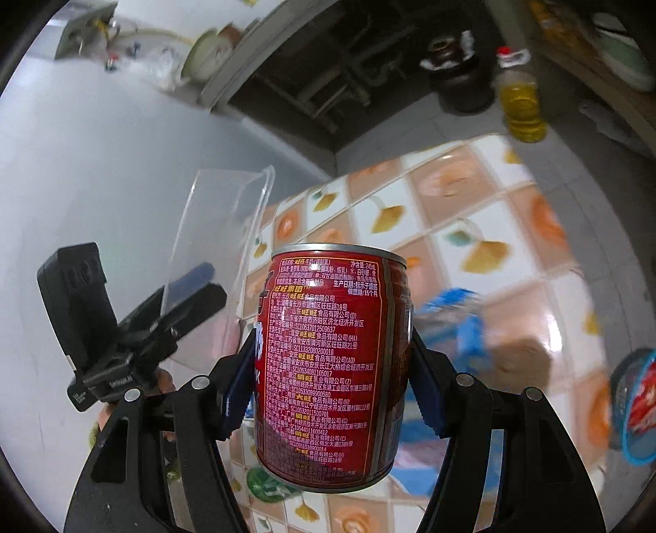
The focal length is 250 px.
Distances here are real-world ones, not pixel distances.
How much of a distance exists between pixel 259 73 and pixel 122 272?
1100mm

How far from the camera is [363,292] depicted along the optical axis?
81 millimetres

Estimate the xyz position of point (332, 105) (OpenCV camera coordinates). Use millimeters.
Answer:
(-15, -903, 1171)

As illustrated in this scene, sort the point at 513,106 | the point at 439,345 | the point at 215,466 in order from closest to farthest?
1. the point at 215,466
2. the point at 439,345
3. the point at 513,106

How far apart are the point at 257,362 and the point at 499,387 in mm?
199

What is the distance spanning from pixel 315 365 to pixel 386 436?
0.04 meters

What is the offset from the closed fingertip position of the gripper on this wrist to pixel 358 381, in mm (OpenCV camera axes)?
(6, -1, -55)

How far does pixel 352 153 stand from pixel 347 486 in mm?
1334

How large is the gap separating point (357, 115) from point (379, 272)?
1450 mm

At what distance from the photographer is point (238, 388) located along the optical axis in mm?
76

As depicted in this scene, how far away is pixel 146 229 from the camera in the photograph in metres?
0.46

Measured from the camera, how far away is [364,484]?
70 millimetres

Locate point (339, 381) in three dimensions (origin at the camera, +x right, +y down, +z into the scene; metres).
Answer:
(0.001, 0.034, 0.072)

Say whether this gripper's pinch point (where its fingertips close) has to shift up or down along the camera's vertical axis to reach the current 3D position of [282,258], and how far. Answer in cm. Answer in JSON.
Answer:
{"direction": "up", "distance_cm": 4.1}

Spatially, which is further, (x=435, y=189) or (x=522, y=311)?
(x=435, y=189)

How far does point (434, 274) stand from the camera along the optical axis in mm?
245

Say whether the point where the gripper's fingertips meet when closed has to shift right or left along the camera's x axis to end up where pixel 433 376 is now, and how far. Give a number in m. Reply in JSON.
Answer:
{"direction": "right", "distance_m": 0.033}

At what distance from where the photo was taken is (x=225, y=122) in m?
0.77

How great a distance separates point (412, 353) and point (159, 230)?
0.61m

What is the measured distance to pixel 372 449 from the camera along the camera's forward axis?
0.07 meters

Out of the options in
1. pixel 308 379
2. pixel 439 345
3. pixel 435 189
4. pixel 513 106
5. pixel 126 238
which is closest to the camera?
pixel 308 379

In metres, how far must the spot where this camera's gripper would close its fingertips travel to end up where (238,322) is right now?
0.41

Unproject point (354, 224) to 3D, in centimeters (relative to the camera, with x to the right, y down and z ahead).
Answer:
(2.7, -6.3, 34.6)

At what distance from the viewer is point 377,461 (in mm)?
74

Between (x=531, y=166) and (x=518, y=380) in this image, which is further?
(x=531, y=166)

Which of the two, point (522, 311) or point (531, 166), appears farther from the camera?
point (531, 166)

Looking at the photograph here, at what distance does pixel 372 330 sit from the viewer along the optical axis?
7.8 centimetres
